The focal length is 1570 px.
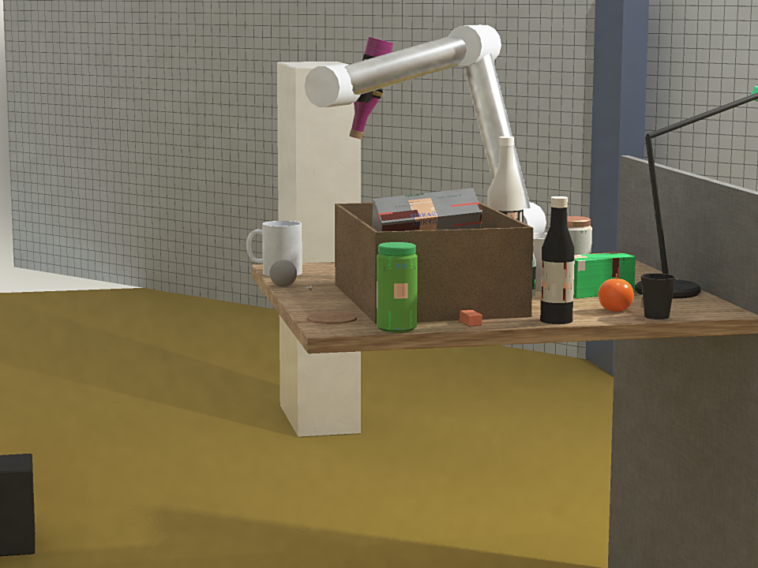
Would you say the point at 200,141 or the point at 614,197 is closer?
the point at 614,197

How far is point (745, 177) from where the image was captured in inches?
217.89

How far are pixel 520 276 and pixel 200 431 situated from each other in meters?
2.31

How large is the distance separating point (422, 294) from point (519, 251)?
0.656ft

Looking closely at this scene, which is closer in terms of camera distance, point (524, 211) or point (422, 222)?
point (422, 222)

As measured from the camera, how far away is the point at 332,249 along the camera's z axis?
4.88m

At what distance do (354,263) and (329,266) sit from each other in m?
0.44

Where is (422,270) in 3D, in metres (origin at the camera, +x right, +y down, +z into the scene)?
(0.081, -0.025, 2.884)

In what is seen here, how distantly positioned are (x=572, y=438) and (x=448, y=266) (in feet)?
7.20

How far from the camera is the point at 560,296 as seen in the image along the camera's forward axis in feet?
9.43

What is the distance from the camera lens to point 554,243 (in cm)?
286.1

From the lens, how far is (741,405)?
10.013 ft

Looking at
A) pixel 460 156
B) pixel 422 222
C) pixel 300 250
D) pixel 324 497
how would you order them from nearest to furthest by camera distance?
pixel 422 222, pixel 300 250, pixel 324 497, pixel 460 156

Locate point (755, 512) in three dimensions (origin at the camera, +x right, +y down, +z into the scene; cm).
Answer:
(72.2, 43.8, 301.0)

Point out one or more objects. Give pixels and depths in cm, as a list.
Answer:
- jar (396, 287): 278.9 cm
- box (601, 271): 313.7 cm

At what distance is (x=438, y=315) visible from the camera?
9.535 feet

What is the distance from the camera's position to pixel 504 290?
292.5 cm

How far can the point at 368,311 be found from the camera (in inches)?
115.81
